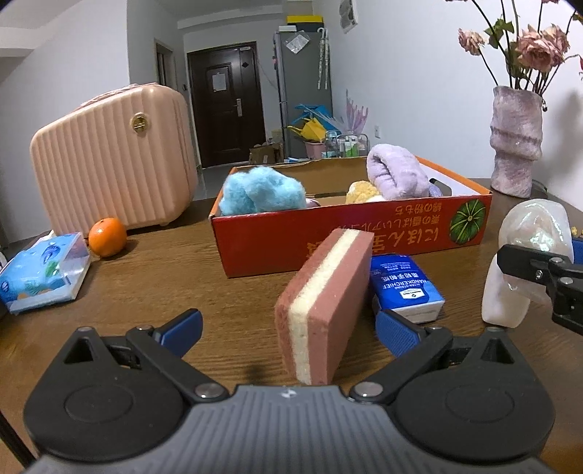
[INFO] measured depth of the spot at column 271, row 9 (cm): 309.2
[INFO] the spot at column 468, row 408 depth estimate (cm): 4.4
[INFO] measured depth of the spot at column 178, row 302 (cm): 25.2
[INFO] proximity winner the spot at column 272, row 81 vs the spot at column 296, row 177: spot at column 296, row 177
[INFO] farther of the spot at column 288, row 51 and the spot at column 426, row 406: spot at column 288, row 51
